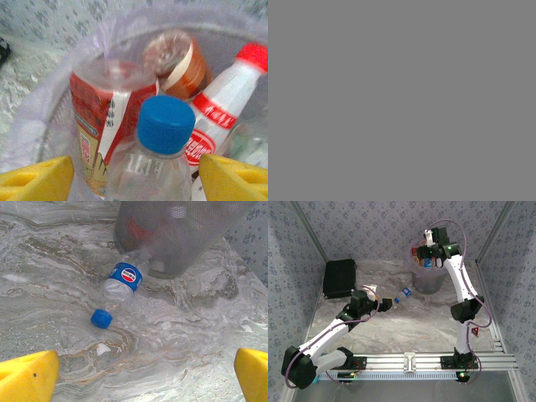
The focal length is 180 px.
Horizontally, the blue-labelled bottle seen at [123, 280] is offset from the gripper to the left.
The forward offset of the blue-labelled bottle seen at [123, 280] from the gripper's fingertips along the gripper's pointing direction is 20.8 cm.
